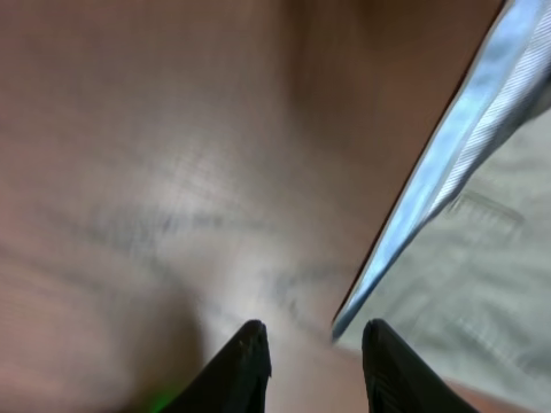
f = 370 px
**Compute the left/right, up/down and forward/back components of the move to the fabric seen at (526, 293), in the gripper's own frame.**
Right by 0.140 metres; down by 0.087 metres; forward by 0.126 metres.

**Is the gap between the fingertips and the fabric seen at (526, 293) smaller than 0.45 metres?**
Yes.

